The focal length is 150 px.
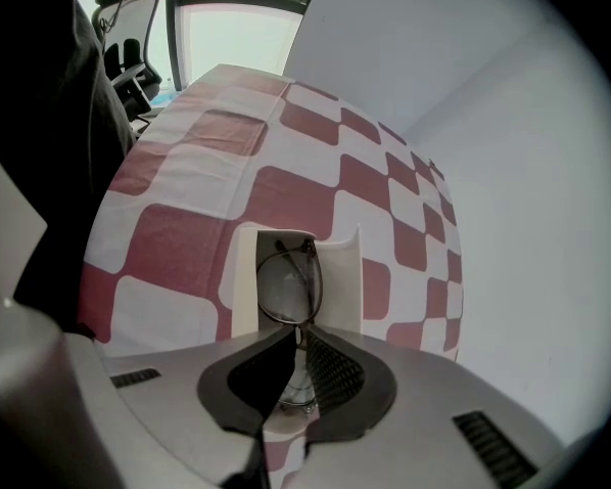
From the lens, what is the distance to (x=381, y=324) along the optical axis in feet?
0.51

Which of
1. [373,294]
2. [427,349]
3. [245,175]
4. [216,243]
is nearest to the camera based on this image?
[216,243]

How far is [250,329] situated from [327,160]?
0.652 feet

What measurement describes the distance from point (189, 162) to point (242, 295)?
136 millimetres

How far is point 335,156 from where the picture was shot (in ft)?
0.60

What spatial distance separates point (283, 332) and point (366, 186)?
0.19 m

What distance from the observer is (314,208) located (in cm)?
15.4

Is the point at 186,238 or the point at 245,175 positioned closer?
the point at 186,238

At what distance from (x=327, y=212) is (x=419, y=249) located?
16.5 centimetres

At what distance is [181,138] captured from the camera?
4.60 inches

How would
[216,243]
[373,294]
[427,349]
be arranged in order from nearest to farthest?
[216,243] → [373,294] → [427,349]

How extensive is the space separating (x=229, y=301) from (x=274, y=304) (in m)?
0.04

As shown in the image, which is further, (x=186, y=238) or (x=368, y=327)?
(x=368, y=327)

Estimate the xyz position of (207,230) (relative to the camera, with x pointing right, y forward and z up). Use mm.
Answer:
(-81, 114, 12)

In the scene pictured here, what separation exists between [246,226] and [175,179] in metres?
0.08

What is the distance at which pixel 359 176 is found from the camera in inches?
7.48

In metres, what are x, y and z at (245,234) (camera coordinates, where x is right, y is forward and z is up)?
(-0.046, 0.113, 0.008)

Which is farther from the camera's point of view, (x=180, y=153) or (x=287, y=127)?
(x=287, y=127)

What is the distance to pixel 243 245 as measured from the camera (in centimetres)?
11.2

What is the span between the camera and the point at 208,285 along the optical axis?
10.6cm

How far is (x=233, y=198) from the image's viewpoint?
0.416 ft

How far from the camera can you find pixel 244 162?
13.8 centimetres

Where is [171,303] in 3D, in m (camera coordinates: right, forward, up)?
(-0.105, 0.092, -0.046)
